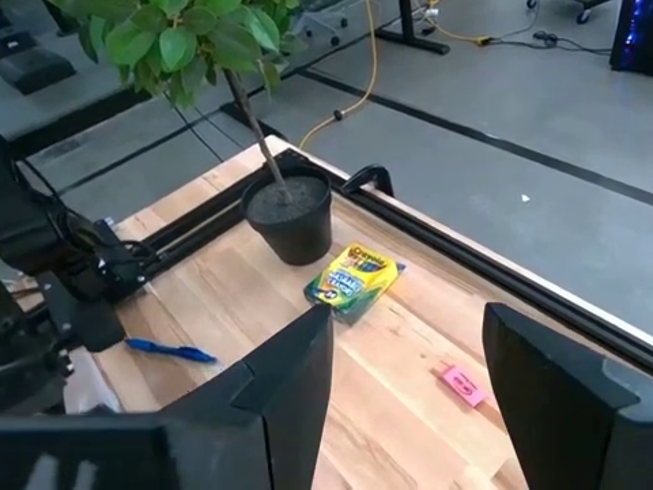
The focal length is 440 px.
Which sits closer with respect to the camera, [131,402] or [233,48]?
[233,48]

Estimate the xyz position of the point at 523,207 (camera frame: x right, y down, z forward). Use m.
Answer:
(0.837, -0.160, 1.805)

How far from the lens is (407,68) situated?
9.941 feet

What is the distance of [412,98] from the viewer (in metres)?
2.693

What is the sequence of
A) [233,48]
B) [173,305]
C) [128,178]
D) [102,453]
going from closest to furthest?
1. [102,453]
2. [233,48]
3. [173,305]
4. [128,178]

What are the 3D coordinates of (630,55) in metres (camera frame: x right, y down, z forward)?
(1.754, -1.100, 2.368)

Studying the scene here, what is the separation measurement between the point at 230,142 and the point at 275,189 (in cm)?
225.6

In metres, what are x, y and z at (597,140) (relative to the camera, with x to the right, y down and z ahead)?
(1.311, -0.504, 2.004)

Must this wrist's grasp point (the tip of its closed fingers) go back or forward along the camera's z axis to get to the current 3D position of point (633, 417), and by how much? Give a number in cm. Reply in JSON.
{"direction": "back", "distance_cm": 5.5}

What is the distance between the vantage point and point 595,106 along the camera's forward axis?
221.0cm

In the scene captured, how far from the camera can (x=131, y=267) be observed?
675 millimetres

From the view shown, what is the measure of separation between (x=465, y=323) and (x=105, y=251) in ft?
1.677

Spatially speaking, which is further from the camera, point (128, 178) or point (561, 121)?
point (128, 178)

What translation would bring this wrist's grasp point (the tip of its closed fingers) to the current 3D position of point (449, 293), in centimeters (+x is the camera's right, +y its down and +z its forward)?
(13.2, 4.1, 43.0)

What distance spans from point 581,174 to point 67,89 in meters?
1.895

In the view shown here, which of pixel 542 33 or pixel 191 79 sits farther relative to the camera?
pixel 542 33

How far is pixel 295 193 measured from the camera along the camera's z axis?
2.005 feet

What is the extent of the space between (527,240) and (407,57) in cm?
201.1

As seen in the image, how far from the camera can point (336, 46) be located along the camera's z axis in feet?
11.768

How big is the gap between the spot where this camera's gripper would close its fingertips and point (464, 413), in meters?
0.374

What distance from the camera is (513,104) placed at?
2.397 m

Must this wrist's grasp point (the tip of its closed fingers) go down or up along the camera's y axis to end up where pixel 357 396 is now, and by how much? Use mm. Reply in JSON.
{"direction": "down", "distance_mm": 144}

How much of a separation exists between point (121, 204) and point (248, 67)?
2329 millimetres

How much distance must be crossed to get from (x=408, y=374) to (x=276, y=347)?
425 mm

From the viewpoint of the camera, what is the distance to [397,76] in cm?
295.6

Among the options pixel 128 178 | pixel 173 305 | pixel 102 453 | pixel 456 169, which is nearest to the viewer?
pixel 102 453

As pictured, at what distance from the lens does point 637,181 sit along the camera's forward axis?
5.755 feet
